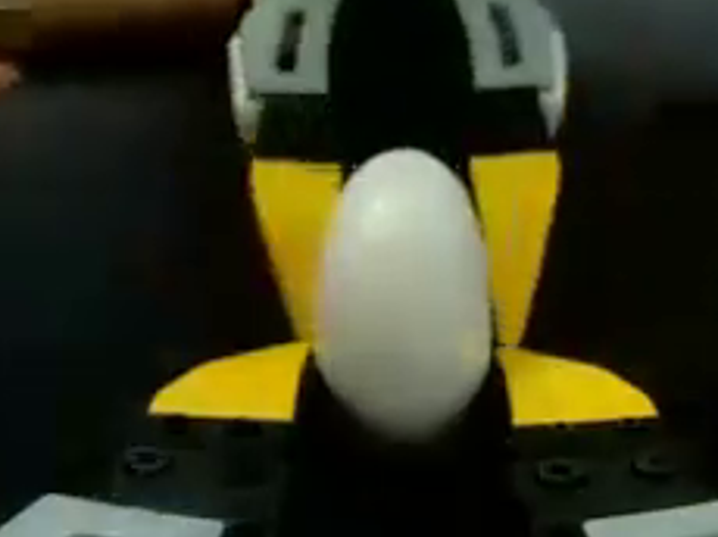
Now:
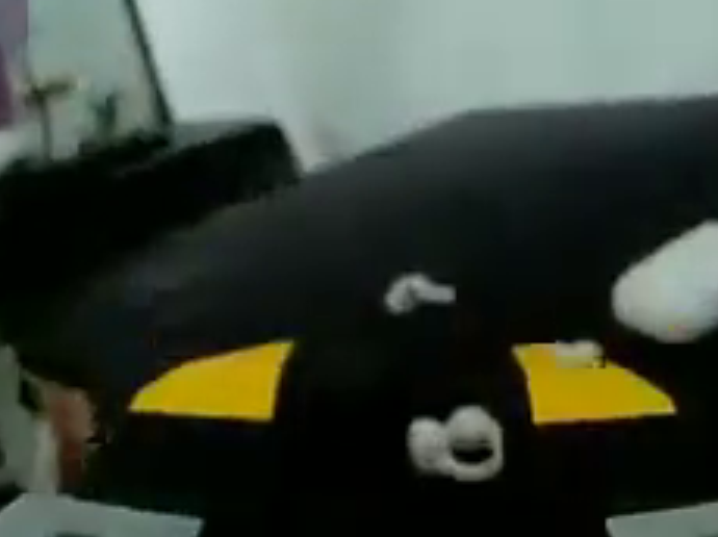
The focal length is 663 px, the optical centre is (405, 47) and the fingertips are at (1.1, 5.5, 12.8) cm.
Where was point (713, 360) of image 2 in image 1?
out of view
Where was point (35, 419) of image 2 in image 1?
[551, 25]
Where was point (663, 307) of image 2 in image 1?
out of view
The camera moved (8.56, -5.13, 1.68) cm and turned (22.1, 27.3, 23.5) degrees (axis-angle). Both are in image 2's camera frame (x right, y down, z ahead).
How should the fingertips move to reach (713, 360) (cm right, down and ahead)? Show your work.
In image 1: out of view, so can't triangulate
Depth ≈ 17.1 cm
Right of the camera ≈ 9.4 cm
Down from the camera ≈ 9.6 cm
From the fingertips = (right, down, depth) − fingertips = (9.4, 9.6, 17.1) − (1.1, 5.5, 12.8) = (8.3, 4.1, 4.3) cm
Would the fingertips close on that exact spot? no
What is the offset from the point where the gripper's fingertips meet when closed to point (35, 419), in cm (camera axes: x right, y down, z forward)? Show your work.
In image 1: (551, 25)
Lens distortion: too large to triangulate
Depth ≈ 16.3 cm
Right of the camera ≈ -11.9 cm
Down from the camera ≈ 11.9 cm
From the fingertips = (right, down, depth) − fingertips = (-11.9, 11.9, 16.3) − (1.1, 5.5, 12.8) = (-13.0, 6.4, 3.5) cm
Would the fingertips close on that exact spot? no
